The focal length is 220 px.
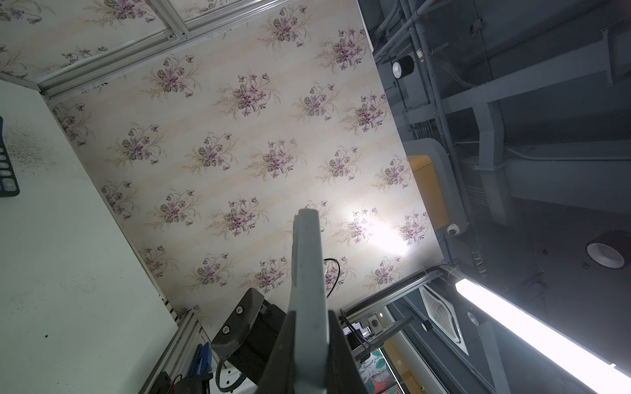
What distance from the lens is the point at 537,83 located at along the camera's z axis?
1.50 m

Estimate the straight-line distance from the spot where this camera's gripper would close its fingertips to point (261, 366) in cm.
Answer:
20.1

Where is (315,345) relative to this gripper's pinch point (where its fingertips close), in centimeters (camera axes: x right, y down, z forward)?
(0.2, -0.9, -2.9)

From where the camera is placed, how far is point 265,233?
79.4 centimetres

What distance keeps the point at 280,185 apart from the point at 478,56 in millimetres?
2826

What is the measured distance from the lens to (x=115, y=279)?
54.8 centimetres

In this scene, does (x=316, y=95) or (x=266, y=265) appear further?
(x=266, y=265)

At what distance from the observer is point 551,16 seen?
174.8 centimetres

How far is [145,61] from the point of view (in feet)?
2.14

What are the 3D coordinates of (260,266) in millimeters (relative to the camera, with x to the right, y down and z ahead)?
(-183, 245, 805)

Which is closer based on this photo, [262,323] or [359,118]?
[262,323]

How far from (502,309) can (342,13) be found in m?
0.97

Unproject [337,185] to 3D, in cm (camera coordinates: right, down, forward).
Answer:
(9.6, -3.0, 81.3)

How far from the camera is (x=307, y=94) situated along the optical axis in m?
0.75

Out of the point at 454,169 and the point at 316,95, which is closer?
the point at 316,95

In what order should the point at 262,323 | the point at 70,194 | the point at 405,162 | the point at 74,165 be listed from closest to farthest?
the point at 262,323, the point at 70,194, the point at 74,165, the point at 405,162

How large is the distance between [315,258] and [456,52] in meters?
3.18

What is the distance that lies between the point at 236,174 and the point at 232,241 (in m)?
0.22

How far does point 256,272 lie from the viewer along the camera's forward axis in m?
0.81

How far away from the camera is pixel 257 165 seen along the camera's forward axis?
0.76m

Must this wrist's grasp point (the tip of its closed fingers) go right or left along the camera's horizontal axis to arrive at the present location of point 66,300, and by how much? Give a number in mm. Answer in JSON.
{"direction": "left", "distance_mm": 474}

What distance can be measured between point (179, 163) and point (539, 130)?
2.86 meters

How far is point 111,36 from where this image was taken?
1.880 feet

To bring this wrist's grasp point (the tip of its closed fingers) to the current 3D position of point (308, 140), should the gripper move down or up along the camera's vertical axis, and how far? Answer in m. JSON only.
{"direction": "up", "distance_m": 0.228}

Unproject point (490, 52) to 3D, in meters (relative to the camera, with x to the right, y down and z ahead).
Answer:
(1.832, -1.360, 2.261)

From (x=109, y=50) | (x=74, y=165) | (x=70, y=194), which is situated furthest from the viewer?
(x=109, y=50)

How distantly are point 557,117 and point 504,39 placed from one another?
0.85m
